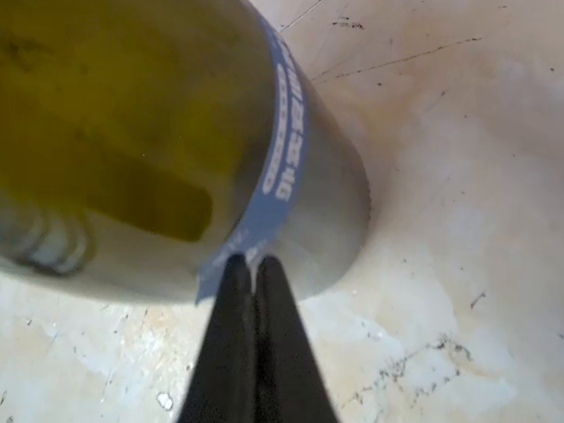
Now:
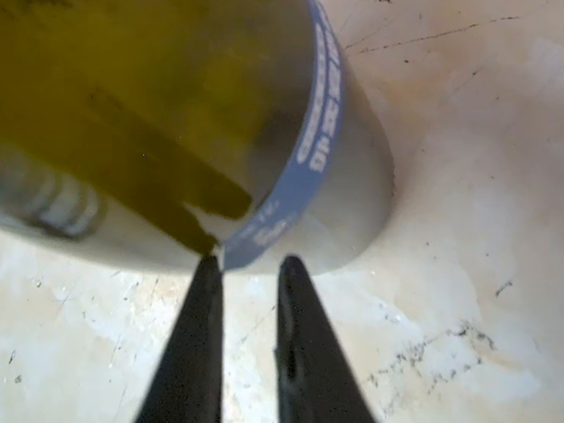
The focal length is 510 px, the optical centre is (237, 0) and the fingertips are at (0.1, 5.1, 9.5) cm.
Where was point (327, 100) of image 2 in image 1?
[290, 133]
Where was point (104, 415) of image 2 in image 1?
out of view
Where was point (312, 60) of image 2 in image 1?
[274, 98]
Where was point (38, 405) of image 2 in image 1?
out of view
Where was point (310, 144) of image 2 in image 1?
[274, 176]
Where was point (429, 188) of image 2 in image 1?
[404, 206]
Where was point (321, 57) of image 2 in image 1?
[283, 94]
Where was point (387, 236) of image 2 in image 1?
[367, 255]
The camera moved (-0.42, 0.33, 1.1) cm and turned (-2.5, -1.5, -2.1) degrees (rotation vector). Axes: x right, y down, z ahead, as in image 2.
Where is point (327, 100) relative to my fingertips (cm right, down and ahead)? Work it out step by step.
In image 1: (290, 133)
Lens distortion: small
Corrected for the turn = (290, 133) rotated by (2.5, 1.5, 2.1) degrees = (298, 112)
Disparity in x = 298 - 327 = -29 px
Pixels from centre = 298 - 237 = 61 px
Depth = (focal length × move right - pixels from centre × move ahead) / disparity = (510 × (-0.42) - 61 × 1.1) / (-29) = (-214.2 - 67.1) / (-29) = -281.3 / (-29) = 9.7 cm
Right of the camera = (x - centre x) × depth / focal length = (327 - 237) × 9.7 / 510 = 1.7 cm
Down from the camera = (y - centre y) × depth / focal length = (100 - 0) × 9.7 / 510 = 1.9 cm
Offset = (right, down, depth) - fingertips = (1.7, 1.9, 9.7) - (0.1, 5.1, 9.5) = (1.6, -3.2, 0.2) cm
Between the fingers? no
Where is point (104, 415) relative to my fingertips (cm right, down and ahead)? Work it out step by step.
In image 1: out of view, so can't triangulate
Depth by eye ≈ 22.7 cm
Right of the camera ≈ -6.0 cm
Down from the camera ≈ 17.3 cm
Offset = (right, down, depth) - fingertips = (-6.0, 17.3, 22.7) - (0.1, 5.1, 9.5) = (-6.1, 12.2, 13.2) cm
Between the fingers? no
